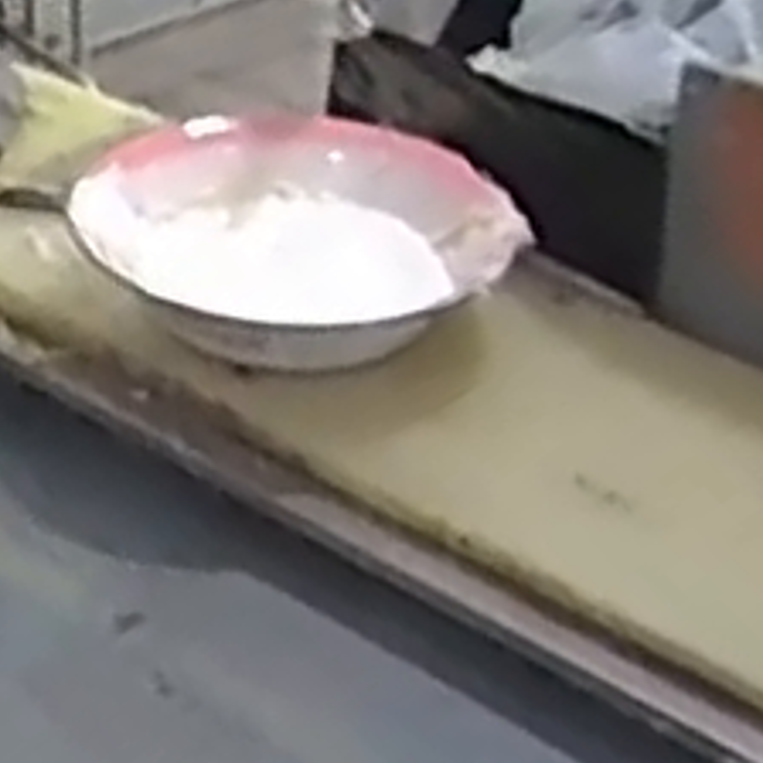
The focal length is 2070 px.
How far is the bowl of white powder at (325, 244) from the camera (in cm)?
125.1
